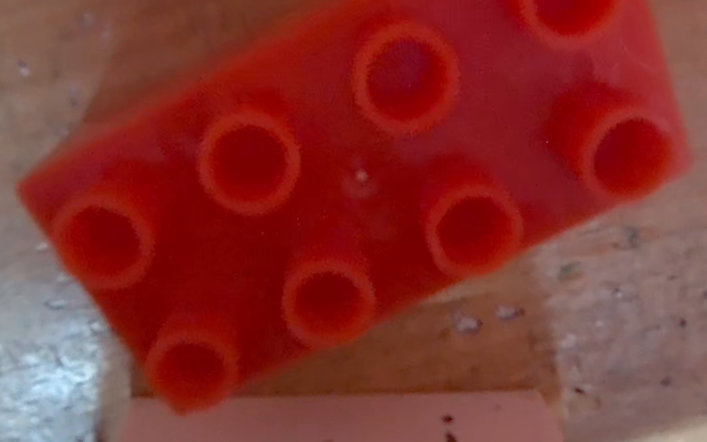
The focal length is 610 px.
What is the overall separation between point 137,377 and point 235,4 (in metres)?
0.054

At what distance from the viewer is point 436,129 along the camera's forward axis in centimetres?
6.0

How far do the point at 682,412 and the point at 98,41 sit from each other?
4.08 inches

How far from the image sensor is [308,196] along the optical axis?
6.1 cm

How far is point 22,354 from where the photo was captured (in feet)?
0.297

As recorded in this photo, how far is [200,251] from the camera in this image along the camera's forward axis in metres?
0.063

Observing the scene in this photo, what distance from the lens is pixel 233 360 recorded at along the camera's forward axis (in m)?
0.065

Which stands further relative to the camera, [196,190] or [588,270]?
[588,270]

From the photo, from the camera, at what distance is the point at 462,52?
0.057m

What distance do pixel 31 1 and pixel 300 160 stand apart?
41mm

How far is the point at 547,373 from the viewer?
0.325 feet

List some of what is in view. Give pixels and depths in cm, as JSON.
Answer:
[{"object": "loose red brick", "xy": [358, 140], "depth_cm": 5.9}]

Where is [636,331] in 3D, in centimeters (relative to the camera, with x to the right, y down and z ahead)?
(4.4, 1.5, 9.7)

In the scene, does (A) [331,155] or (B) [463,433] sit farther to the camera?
(B) [463,433]

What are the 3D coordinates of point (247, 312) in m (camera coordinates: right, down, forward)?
(-0.011, 0.009, 0.066)

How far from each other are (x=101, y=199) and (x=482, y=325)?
0.060 meters

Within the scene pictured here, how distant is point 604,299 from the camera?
94 millimetres
